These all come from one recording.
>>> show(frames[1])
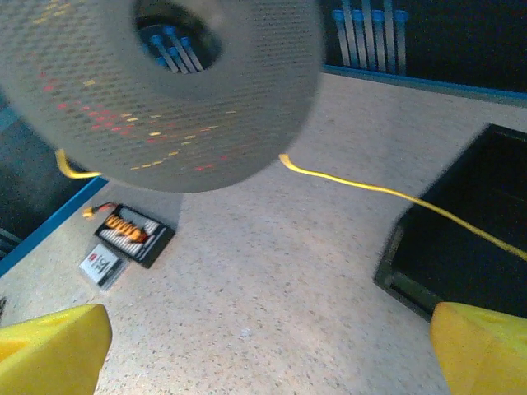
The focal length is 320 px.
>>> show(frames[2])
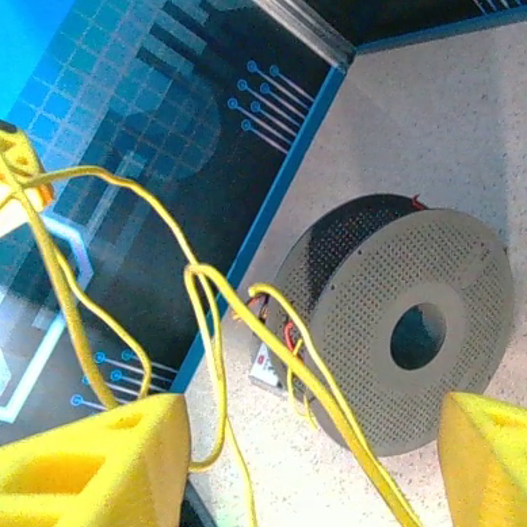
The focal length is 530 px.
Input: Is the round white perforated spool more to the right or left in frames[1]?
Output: Left
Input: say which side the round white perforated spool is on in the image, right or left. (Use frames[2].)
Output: Right
